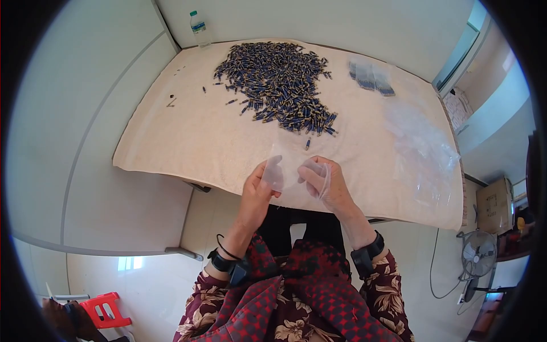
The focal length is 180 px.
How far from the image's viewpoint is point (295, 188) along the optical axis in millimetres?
389

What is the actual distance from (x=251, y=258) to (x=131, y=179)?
74.6 centimetres

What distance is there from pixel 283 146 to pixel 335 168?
16.3 centimetres

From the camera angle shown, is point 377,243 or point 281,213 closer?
point 377,243

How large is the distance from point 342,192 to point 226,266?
10.74 inches

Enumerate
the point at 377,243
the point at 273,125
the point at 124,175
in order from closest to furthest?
1. the point at 377,243
2. the point at 273,125
3. the point at 124,175

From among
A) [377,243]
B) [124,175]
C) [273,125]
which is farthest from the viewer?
[124,175]

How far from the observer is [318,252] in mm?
477

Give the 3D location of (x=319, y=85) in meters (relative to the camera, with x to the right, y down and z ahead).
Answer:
(0.150, -0.293, 0.509)

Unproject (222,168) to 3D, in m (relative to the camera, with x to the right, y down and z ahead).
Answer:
(-0.127, -0.016, 0.427)

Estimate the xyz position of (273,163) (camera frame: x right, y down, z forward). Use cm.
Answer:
(-0.1, -1.9, 31.3)

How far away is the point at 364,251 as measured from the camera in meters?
0.272

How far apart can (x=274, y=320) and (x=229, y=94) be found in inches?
23.23

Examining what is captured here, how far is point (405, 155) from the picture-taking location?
0.396 metres

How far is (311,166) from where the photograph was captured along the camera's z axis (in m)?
0.317

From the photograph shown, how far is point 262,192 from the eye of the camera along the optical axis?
269 mm

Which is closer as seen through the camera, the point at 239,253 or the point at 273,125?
the point at 239,253

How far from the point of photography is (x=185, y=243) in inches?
42.84

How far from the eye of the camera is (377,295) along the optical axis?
0.770 ft

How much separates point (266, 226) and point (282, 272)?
0.267 meters

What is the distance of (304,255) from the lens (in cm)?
46.7

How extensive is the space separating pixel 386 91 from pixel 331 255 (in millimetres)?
607
